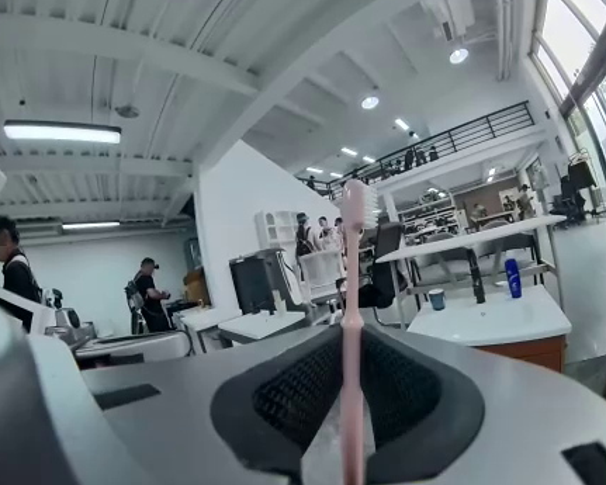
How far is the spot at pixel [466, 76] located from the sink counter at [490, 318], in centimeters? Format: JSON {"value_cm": 715.6}
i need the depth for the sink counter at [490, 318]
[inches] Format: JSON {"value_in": 23.2}
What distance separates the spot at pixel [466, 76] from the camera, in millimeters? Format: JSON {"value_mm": 3817}
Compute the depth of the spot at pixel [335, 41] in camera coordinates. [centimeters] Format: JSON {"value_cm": 112.8}
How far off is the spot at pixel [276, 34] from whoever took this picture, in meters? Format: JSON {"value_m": 1.244}
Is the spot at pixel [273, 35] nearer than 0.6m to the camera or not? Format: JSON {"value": false}
